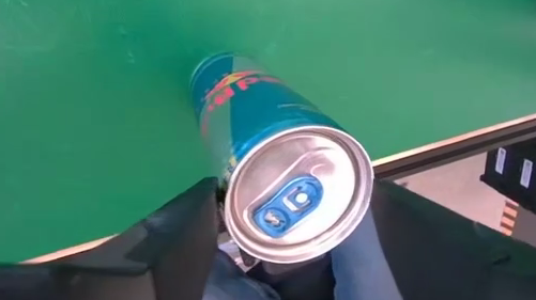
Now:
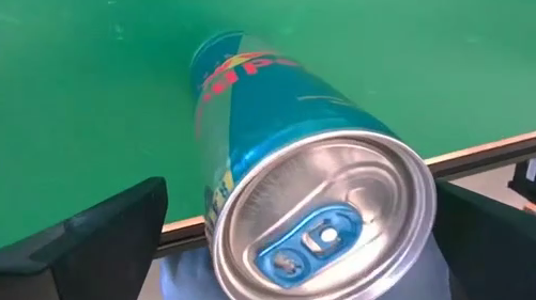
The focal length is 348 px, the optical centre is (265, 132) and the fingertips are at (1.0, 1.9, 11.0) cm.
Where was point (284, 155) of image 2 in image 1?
[269, 143]
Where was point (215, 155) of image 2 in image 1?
[223, 145]
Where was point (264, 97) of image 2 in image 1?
[254, 106]
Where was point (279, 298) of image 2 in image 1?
[270, 246]
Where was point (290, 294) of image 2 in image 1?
[278, 243]
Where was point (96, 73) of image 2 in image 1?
[112, 90]
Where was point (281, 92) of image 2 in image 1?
[266, 102]
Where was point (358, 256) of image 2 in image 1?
[323, 215]
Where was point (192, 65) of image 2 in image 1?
[192, 81]
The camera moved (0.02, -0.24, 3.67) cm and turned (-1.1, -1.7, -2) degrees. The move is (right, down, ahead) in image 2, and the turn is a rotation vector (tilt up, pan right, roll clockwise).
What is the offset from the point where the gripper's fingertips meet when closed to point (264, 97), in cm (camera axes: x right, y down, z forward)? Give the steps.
In image 1: (254, 106)
Lens distortion: small
With the camera's turn undone = (254, 106) rotated by (1.1, 1.7, 2) degrees = (265, 99)
Parallax in y = 99 − 97 = 2 px, too small to triangulate
Depth ≈ 9.6 cm
Right of the camera = (x − centre x) × depth ÷ focal length = (264 − 265) × 9.6 ÷ 348 = 0.0 cm
Down from the camera = (y − centre y) × depth ÷ focal length = (97 − 132) × 9.6 ÷ 348 = -1.0 cm
From the fingertips = (right, down, depth) − fingertips = (0.0, -1.0, 9.6) − (1.0, 1.9, 11.0) = (-1.0, -2.9, -1.4) cm
Between the fingers? no
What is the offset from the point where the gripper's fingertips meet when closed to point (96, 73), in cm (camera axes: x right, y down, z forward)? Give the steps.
In image 1: (112, 90)
Lens distortion: small
With the camera's turn undone = (112, 90) rotated by (1.1, 1.7, 2) degrees = (125, 79)
Parallax in x = 125 − 96 = 29 px
Pixels from centre = 125 − 265 = -140 px
Depth = (focal length × move right − pixels from centre × move ahead) ÷ parallax = (348 × 0.02 − (-140) × 3.67) ÷ 29 = (6.96 − (-513.8)) ÷ 29 = 520.76 ÷ 29 = 18.0 cm
Right of the camera = (x − centre x) × depth ÷ focal length = (96 − 265) × 18.0 ÷ 348 = -8.7 cm
Down from the camera = (y − centre y) × depth ÷ focal length = (73 − 132) × 18.0 ÷ 348 = -3.1 cm
From the fingertips = (right, down, depth) − fingertips = (-8.7, -3.1, 18.0) − (1.0, 1.9, 11.0) = (-9.7, -5.0, 7.0) cm
Between the fingers? no
